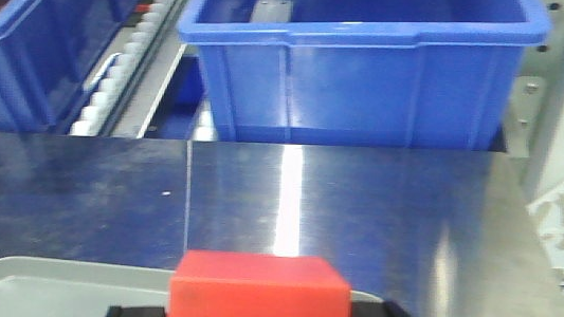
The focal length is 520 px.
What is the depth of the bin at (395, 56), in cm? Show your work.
Actual size ≈ 30.5 cm
Endpoints: (200, 56), (521, 56)
Size in the image = 521 - 200 = 321 px
Distance from the camera = focal length × actual size / size in the image = 520 × 30.5 / 321 = 49.4 cm
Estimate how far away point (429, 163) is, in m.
0.54
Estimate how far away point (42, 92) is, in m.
0.65
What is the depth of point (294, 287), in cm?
9.8
